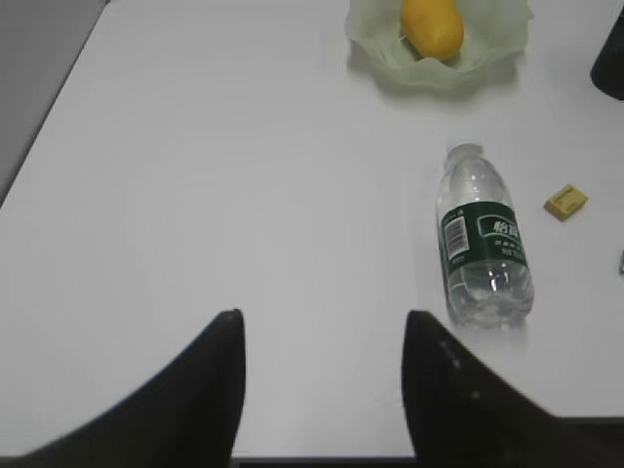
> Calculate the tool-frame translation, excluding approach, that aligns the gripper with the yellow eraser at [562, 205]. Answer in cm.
Right by 22.0 centimeters / down by 7.0 centimeters
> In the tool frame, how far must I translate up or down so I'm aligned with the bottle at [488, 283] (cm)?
Down by 9.3 centimeters
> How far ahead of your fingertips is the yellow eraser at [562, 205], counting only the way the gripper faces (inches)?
12.3 inches
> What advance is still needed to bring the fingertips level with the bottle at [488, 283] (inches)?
8.2 inches
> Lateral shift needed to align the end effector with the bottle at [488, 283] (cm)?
Right by 12.3 centimeters
